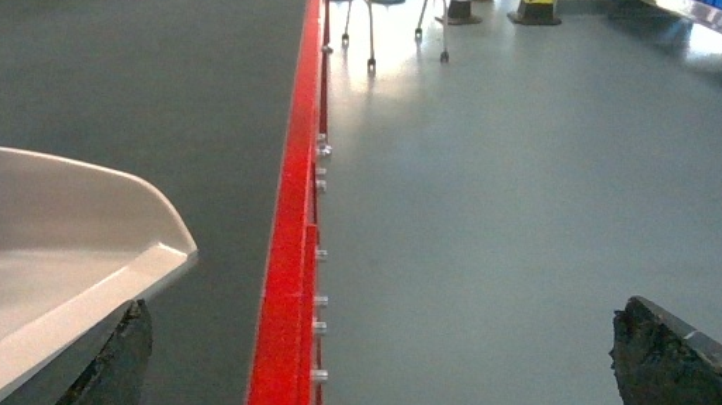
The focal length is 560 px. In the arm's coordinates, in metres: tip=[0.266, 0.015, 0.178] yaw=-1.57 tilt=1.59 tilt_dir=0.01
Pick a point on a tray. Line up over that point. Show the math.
Tray: at (34, 265)
Going straight down, the gripper lands: below the picture
Error right in the picture ≈ -0.144 m
Error up in the picture ≈ 0.124 m
Picture right, in the arm's axes = (cos(yaw), sin(yaw)) = (cos(-1.57), sin(-1.57)) = (0.001, -1.000)
Picture up, in the arm's axes = (-sin(yaw), cos(yaw)) = (1.000, 0.001)
Move = error right × picture right + error up × picture up = -0.144 × (0.001, -1.000) + 0.124 × (1.000, 0.001) = (0.124, 0.144) m
Goal = tip + move = (0.266, 0.015) + (0.124, 0.144) = (0.390, 0.159) m
Length of the move = √(0.124² + 0.144²) = 0.190 m
Lined up before moving (within 0.02 m)? 0.190 ≥ 0.02, so no
